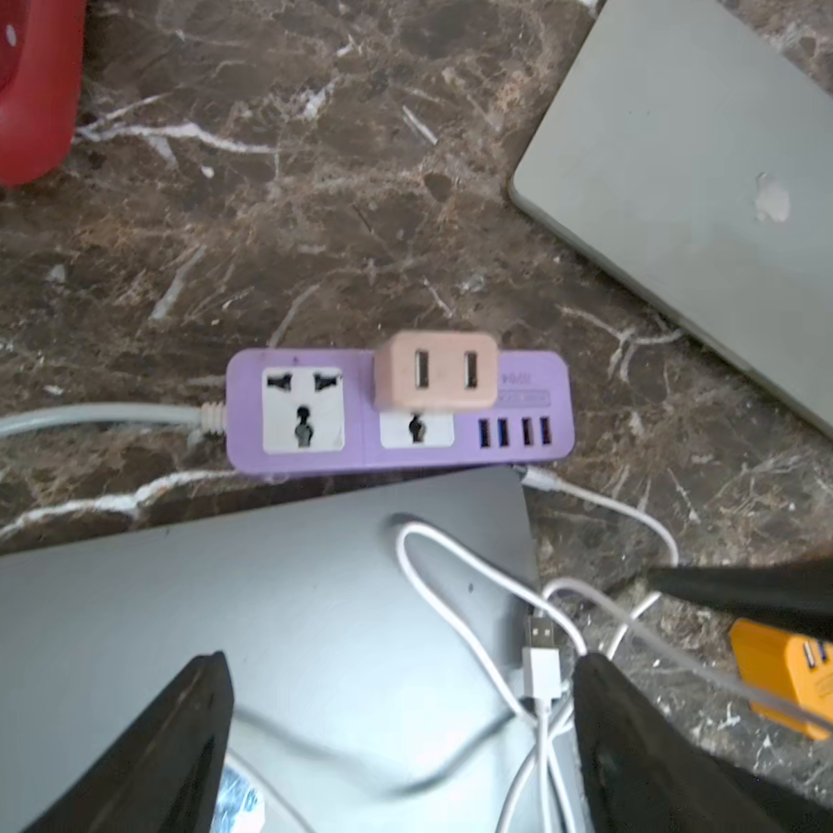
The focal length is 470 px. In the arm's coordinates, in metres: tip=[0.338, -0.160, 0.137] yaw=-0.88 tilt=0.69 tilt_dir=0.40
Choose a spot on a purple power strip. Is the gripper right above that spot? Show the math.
Purple power strip: at (525, 429)
Where the gripper would land: (336, 590)
Offset right in the image ~ 0.088 m
Offset up in the image ~ 0.067 m
Image right, in the arm's axes = (cos(yaw), sin(yaw)) = (cos(-0.88), sin(-0.88)) = (0.637, -0.771)
Image up, in the arm's axes = (-sin(yaw), cos(yaw)) = (0.771, 0.637)
Move = offset right * image right + offset up * image up = 0.088 * (0.637, -0.771) + 0.067 * (0.771, 0.637) = (0.108, -0.025) m
Goal = tip + move = (0.338, -0.160) + (0.108, -0.025) = (0.446, -0.185) m
Length of the move = sqrt(0.108**2 + (-0.025)**2) = 0.111 m
Lined up (within 0.02 m)? 0.111 >= 0.02, so no
